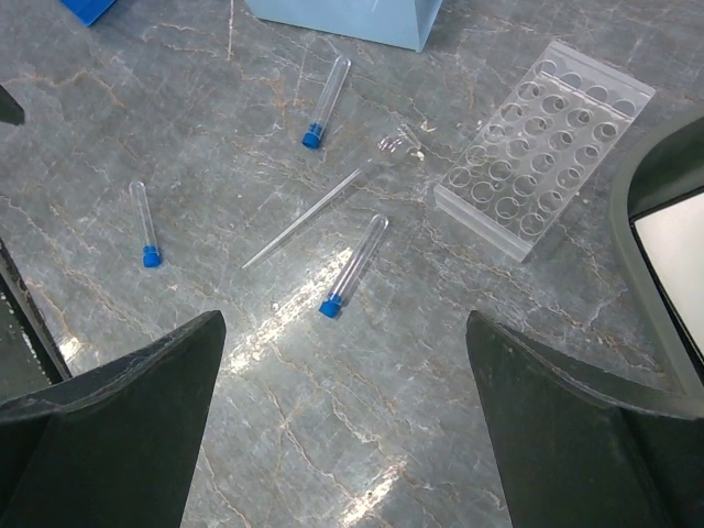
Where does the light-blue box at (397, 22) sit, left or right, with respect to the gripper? right
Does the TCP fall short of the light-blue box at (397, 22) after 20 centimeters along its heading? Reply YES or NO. YES
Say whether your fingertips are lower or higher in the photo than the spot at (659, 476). higher
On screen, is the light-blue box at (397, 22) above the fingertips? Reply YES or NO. YES
